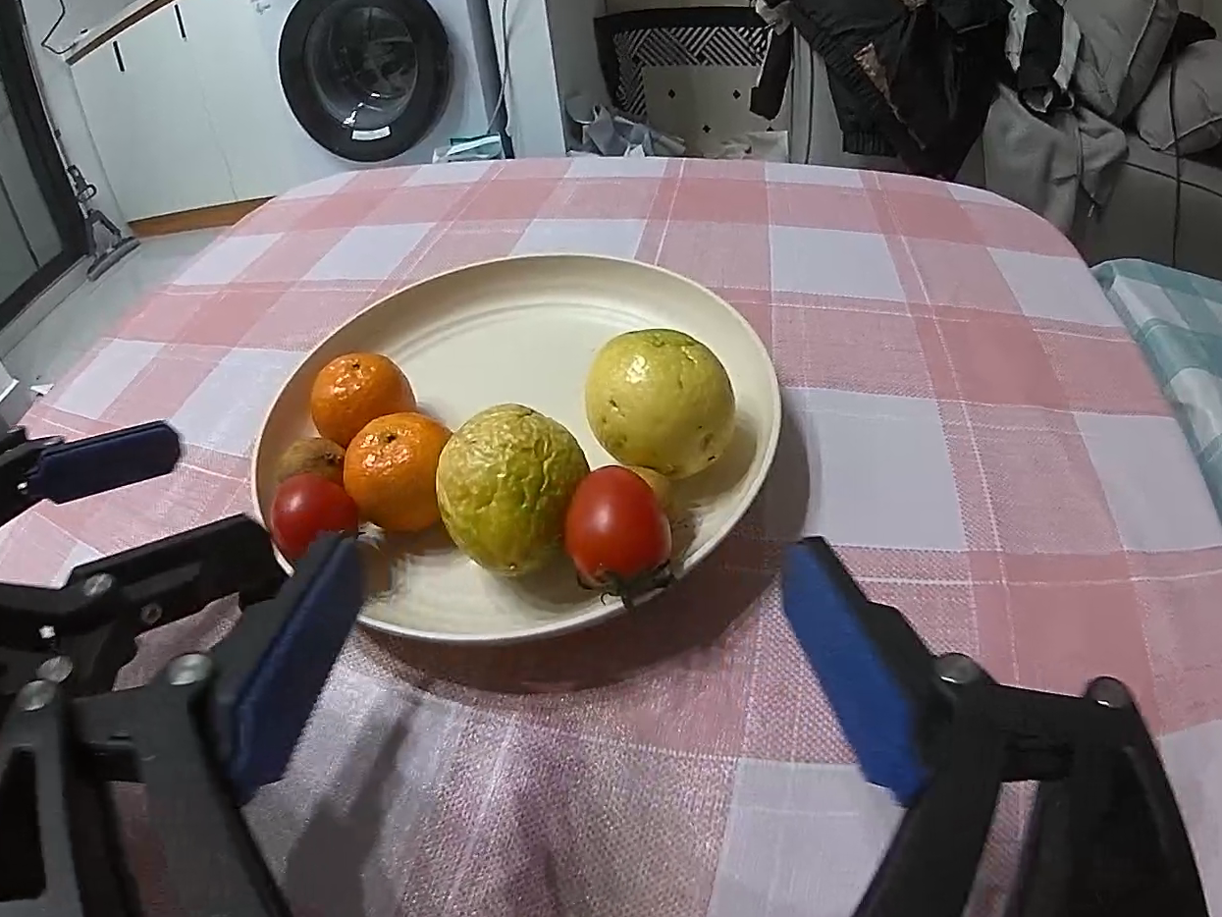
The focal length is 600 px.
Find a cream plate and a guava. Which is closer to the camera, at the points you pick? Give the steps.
Cream plate: pixel (476, 337), depth ≈ 28.4 cm
Guava: pixel (508, 470), depth ≈ 16.1 cm
Compare the depths: 16.1 < 28.4
Closer: guava
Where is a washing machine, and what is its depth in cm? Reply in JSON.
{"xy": [373, 23], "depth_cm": 118.4}
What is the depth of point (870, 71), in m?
0.737
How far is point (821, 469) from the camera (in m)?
0.207
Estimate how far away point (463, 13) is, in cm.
105.9
